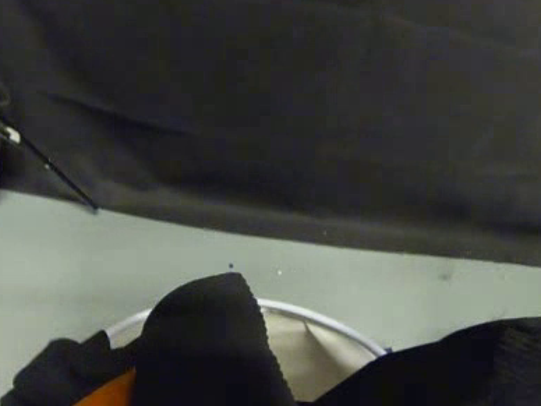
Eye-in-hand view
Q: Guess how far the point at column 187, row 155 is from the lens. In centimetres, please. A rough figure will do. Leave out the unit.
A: 94
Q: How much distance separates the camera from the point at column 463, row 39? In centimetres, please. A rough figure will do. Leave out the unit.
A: 69
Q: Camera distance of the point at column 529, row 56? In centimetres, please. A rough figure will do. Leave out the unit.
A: 71
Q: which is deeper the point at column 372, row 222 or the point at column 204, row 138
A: point at column 372, row 222
